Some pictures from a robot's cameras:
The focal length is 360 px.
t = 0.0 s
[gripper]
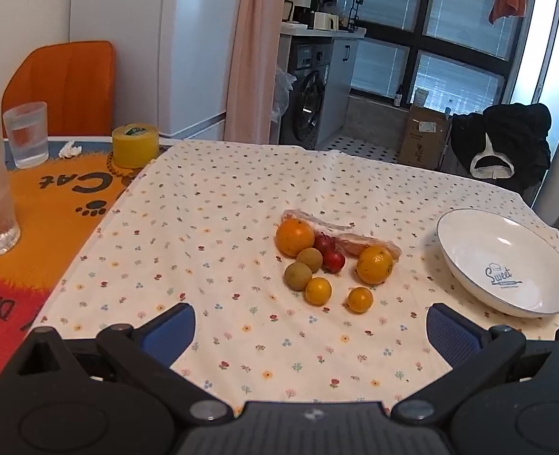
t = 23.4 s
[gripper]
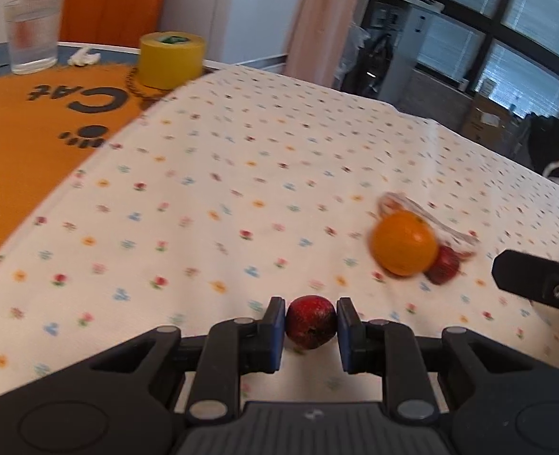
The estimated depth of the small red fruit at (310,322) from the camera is 13.3 cm.
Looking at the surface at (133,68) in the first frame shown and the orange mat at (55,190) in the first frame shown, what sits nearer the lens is the orange mat at (55,190) in the first frame shown.
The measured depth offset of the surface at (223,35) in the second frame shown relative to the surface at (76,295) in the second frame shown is 61.9 cm.
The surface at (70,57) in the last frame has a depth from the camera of 37.6 cm.
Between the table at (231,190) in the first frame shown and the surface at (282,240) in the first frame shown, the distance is 14.8 cm.
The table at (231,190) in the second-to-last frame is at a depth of 48.6 cm.
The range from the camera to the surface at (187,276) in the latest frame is 17.5 cm.
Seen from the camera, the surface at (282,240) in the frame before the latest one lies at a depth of 37.4 cm.
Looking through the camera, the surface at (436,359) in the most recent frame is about 9.0 cm away.
